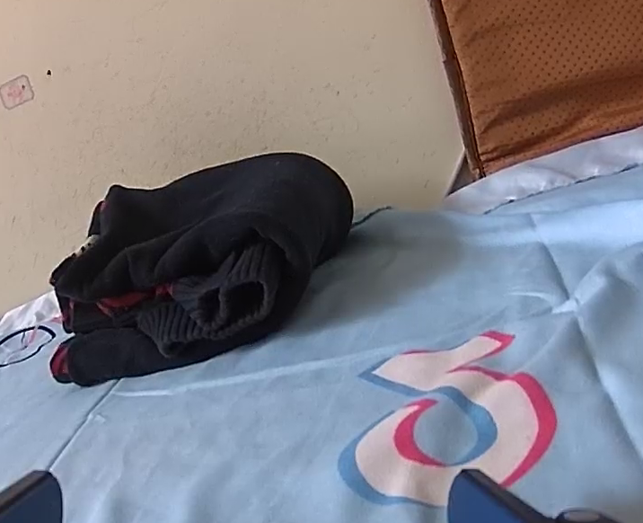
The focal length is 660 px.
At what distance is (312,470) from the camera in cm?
22.9

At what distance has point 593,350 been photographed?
0.771 feet

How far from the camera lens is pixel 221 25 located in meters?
0.540

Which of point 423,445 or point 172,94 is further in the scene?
point 172,94

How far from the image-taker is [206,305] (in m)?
0.351

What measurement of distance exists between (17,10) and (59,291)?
0.321 meters

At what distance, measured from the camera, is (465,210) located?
470mm

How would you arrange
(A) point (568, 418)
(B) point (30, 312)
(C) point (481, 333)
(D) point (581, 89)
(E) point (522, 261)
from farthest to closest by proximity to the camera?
(B) point (30, 312), (D) point (581, 89), (E) point (522, 261), (C) point (481, 333), (A) point (568, 418)

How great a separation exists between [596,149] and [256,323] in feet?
0.974

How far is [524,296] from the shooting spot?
30.6 cm

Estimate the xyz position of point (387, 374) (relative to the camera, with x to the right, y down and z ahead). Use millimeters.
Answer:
(28, 47, 282)

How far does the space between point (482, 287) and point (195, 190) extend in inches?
8.82

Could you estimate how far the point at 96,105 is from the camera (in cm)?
57.2

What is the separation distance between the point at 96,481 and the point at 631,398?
0.221m

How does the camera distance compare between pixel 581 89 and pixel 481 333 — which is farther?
pixel 581 89

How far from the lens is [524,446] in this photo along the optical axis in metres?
0.203

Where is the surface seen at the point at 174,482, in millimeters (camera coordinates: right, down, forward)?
(-58, 88, 252)

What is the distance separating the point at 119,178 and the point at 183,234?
0.243m

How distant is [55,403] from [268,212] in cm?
17.7

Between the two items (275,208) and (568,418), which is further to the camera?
(275,208)

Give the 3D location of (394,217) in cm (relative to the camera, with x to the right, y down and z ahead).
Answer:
(5.5, -3.4, 50.1)

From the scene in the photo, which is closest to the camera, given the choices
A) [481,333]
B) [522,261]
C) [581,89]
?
[481,333]

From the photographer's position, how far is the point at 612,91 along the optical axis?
0.502 meters
